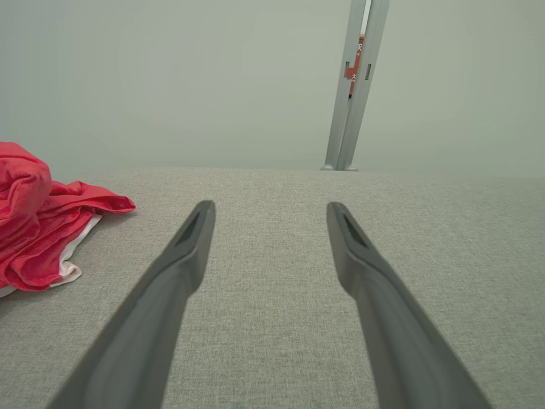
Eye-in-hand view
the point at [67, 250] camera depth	250 millimeters
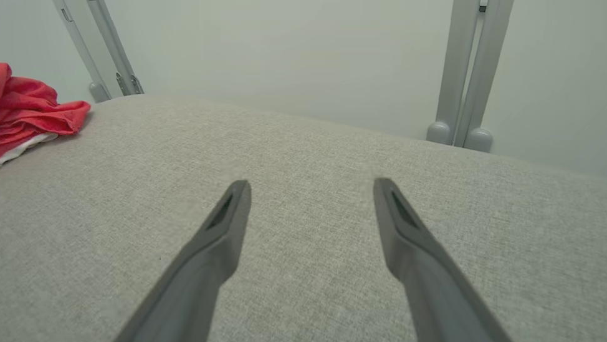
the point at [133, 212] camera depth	236 millimeters
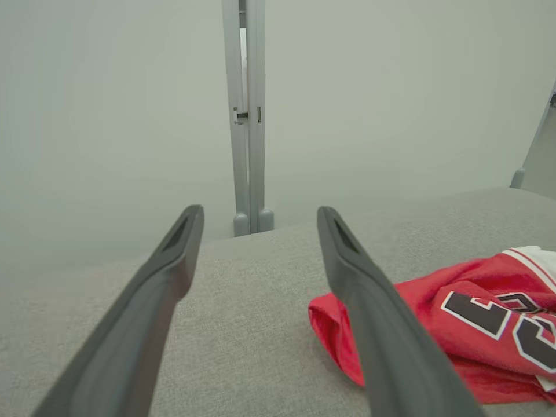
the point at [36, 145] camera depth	477 millimeters
